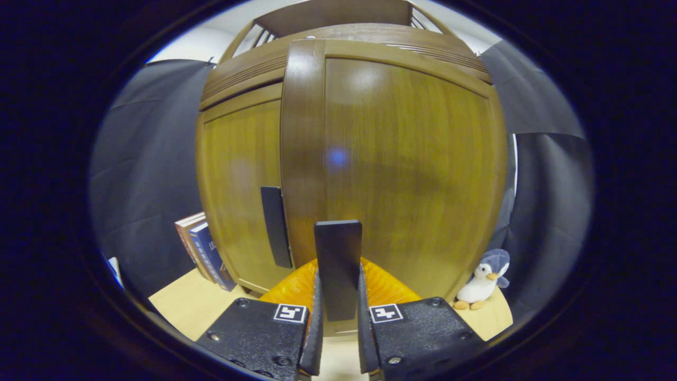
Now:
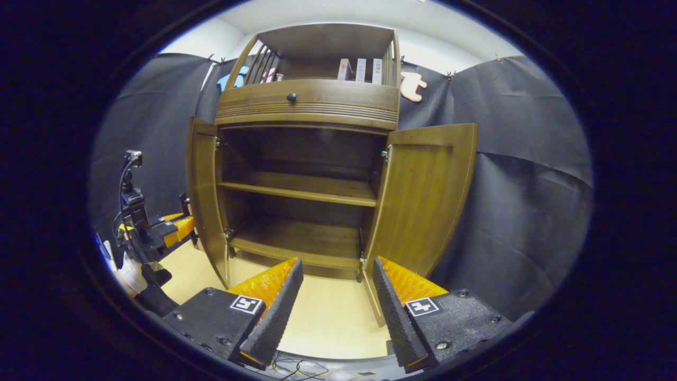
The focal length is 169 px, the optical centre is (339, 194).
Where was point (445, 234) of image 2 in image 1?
moved
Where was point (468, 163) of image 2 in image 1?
moved
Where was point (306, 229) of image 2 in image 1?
hidden
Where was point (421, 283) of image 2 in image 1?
on the gripper
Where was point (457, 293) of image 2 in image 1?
on the gripper
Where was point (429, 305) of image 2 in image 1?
on the gripper
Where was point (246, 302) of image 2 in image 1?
on the gripper
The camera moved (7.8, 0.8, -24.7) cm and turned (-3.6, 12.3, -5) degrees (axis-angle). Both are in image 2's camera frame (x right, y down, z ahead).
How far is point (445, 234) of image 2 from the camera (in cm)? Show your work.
Same point in image 1: it moved, so can't triangulate
Depth ≈ 17.6 cm
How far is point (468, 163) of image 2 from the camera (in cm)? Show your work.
Same point in image 1: it moved, so can't triangulate
Depth ≈ 14.5 cm
